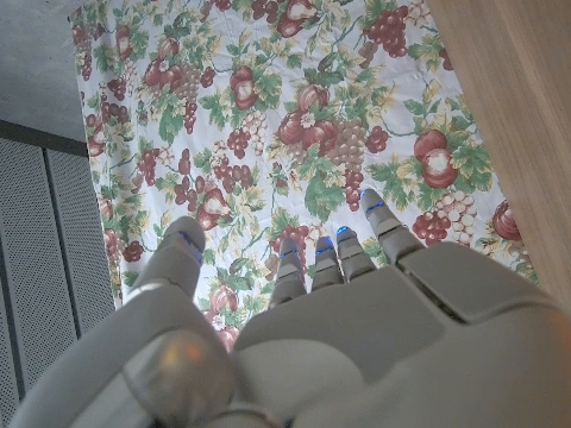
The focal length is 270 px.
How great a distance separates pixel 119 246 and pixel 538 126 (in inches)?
31.50

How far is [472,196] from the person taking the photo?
1.347 feet

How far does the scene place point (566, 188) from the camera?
253 mm

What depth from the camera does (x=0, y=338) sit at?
1013 millimetres

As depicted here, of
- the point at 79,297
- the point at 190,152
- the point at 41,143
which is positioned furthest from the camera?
the point at 41,143

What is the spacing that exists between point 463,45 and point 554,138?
0.207 m

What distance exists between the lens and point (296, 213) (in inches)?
20.57

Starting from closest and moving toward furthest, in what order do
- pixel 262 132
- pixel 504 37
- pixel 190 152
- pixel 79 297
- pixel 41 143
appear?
1. pixel 504 37
2. pixel 262 132
3. pixel 190 152
4. pixel 79 297
5. pixel 41 143

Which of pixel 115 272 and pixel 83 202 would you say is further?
pixel 83 202

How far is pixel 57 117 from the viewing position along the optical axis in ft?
4.367

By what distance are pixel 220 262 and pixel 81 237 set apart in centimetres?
110.4

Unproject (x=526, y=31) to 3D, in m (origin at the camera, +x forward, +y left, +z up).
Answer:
(0.246, -0.241, 0.168)

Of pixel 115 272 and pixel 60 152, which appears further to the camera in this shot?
pixel 60 152

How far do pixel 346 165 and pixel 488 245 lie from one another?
266 mm

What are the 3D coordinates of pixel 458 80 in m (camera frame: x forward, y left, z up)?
(0.430, -0.297, 0.210)

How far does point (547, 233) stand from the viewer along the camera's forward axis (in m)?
0.309

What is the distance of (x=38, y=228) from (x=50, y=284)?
225 millimetres

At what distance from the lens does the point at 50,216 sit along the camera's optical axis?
127.3 centimetres

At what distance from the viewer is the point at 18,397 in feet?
3.255

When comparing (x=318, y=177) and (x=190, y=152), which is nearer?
(x=318, y=177)

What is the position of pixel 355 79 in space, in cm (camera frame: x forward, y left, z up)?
(50.5, -13.6, 23.8)

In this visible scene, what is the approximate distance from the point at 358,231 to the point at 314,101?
0.254m

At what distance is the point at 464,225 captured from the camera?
1.349 feet
